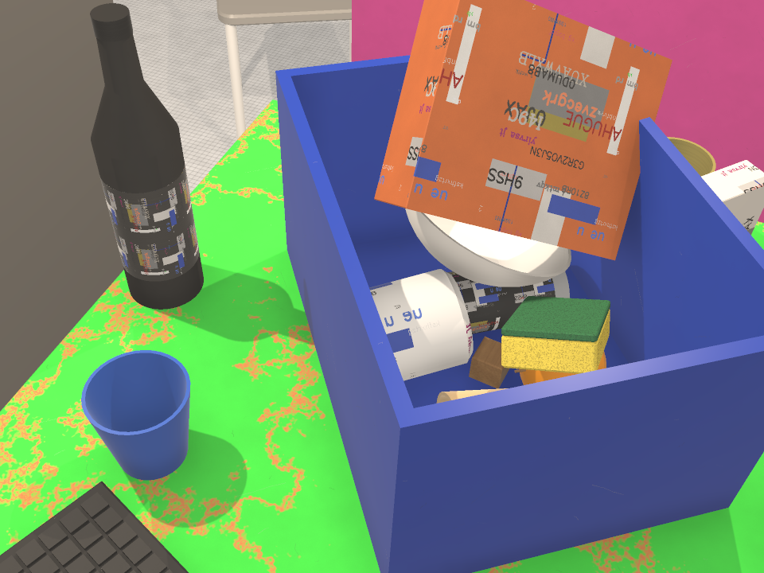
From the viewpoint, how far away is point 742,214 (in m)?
0.760

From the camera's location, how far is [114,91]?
698 mm

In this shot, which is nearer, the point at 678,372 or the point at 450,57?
the point at 678,372

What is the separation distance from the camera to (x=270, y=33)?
9.921ft

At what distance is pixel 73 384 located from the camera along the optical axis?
78.3 cm

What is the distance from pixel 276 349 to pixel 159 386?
13.2 centimetres

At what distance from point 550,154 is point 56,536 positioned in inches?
19.54

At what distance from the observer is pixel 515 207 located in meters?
0.693

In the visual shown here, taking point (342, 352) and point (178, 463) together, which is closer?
point (342, 352)

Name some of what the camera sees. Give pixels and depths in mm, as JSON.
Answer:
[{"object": "cup", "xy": [141, 405], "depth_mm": 736}, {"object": "jar", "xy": [425, 322], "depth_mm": 700}]

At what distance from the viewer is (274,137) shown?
3.489 ft

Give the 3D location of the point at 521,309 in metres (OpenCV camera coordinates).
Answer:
(0.115, 0.019, 0.697)

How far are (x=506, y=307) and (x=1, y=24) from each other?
25.40 inches

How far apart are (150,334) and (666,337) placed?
484mm

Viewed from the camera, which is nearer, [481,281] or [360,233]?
[481,281]

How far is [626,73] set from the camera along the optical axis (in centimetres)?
71.1

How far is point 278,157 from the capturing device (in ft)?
3.392

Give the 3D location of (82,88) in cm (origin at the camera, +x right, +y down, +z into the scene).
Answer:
(-39.5, -26.0, 111.6)
